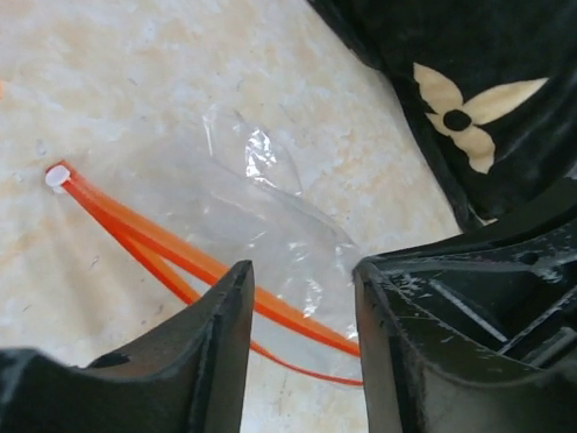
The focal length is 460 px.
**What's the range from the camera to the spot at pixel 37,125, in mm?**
I'd estimate 300mm.

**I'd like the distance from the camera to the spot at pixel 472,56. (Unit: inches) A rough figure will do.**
The spot at pixel 472,56 sits about 19in away.

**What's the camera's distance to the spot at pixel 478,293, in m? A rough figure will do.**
0.22m.

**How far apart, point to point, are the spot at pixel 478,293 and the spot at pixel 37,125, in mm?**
Best guess: 286mm.

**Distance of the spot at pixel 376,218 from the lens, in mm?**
The spot at pixel 376,218 sits about 485mm away.

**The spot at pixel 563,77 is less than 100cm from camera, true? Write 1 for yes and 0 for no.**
1

